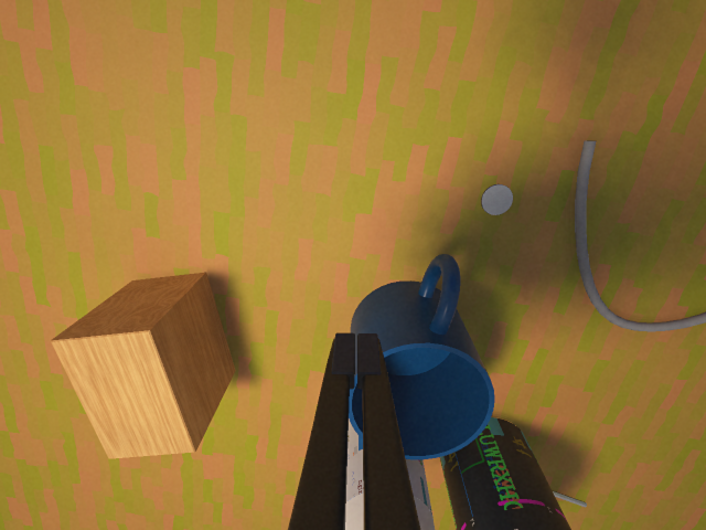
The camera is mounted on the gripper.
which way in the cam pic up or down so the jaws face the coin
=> up
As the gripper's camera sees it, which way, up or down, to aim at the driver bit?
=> down
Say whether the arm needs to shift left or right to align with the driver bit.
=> right
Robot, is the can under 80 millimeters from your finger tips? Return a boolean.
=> False
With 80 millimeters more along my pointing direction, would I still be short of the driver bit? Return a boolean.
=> True
